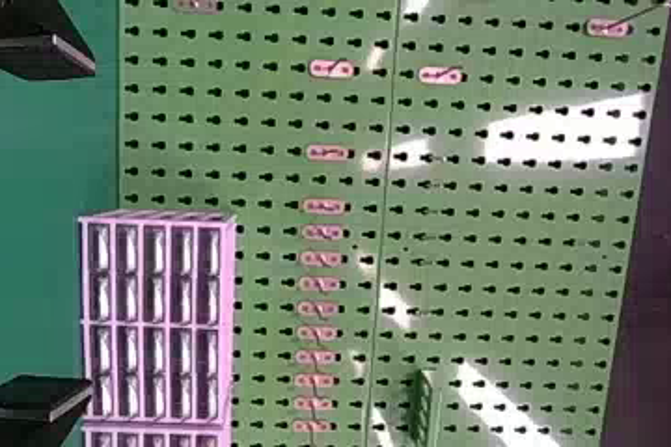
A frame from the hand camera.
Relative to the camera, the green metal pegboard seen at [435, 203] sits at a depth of 0.763 meters.
